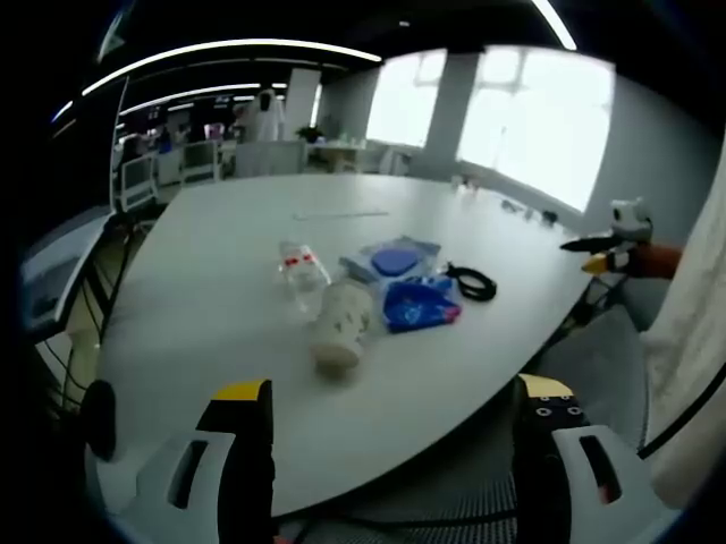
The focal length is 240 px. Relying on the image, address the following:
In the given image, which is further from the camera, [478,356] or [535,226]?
[535,226]

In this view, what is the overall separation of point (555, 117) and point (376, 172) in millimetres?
2401

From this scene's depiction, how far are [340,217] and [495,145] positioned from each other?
99.07 inches

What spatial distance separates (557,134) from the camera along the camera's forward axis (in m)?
1.623

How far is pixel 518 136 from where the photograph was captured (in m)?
1.984

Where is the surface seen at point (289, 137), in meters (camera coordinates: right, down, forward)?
(-2.204, -3.260, 4.523)

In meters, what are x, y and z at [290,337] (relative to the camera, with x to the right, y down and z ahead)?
(-0.120, 0.073, 0.283)

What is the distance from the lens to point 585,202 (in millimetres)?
1604

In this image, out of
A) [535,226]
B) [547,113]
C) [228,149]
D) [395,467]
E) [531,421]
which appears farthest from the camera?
[228,149]

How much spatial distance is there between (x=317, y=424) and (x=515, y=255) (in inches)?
27.70

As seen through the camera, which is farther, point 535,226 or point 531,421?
point 535,226

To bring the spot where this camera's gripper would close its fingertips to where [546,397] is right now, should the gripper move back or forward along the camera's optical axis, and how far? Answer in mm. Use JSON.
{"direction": "back", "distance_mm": 46}

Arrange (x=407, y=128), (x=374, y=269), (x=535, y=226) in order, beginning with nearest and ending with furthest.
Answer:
(x=374, y=269) < (x=535, y=226) < (x=407, y=128)

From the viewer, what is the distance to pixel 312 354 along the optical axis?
269mm

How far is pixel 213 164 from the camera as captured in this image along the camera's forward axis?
1.935 meters

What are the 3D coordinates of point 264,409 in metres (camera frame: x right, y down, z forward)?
(-0.048, 0.052, 0.077)

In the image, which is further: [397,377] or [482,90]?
[482,90]

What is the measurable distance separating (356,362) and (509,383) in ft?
0.698

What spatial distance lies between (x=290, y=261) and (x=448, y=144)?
3.143m

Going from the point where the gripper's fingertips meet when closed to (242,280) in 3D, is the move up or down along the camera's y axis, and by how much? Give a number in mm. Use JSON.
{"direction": "up", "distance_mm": 49}

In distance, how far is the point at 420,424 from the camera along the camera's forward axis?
217 millimetres

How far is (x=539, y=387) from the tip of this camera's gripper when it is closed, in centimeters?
8.3

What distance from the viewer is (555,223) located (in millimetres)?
1456

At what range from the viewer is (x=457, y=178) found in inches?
58.09

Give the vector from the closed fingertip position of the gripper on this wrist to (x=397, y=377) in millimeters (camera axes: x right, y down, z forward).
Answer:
(16, 64, 140)

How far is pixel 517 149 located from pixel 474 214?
187.7cm

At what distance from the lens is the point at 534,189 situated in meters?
2.030
